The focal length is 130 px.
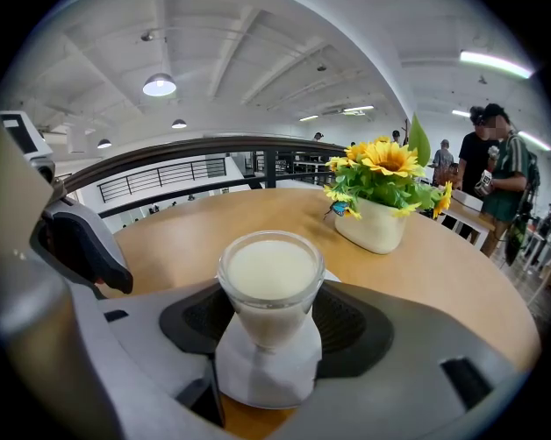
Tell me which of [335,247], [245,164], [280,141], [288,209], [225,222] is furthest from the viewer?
[245,164]

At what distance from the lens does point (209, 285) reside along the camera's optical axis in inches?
2.70

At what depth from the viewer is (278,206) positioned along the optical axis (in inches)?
14.48

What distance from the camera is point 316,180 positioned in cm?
353.4

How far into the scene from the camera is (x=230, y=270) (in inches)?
2.60

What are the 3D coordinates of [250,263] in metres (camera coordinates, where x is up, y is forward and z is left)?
(-0.024, 0.070, 0.014)

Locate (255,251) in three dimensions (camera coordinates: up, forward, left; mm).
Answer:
(-19, 78, 12)

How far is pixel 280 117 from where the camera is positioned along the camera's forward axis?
17.239 feet

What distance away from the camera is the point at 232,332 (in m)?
0.08

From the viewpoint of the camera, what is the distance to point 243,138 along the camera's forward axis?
591 millimetres

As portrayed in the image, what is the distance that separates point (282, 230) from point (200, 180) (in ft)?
19.68

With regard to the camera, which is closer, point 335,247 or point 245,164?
point 335,247

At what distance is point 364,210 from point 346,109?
6.31 metres

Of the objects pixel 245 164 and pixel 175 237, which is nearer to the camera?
pixel 175 237

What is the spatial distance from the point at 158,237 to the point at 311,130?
7125 millimetres

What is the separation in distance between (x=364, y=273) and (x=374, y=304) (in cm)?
13.3

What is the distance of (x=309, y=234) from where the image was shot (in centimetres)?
23.9

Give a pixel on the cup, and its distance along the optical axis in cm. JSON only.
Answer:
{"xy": [270, 281], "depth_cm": 6.3}

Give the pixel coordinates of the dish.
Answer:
(257, 382)
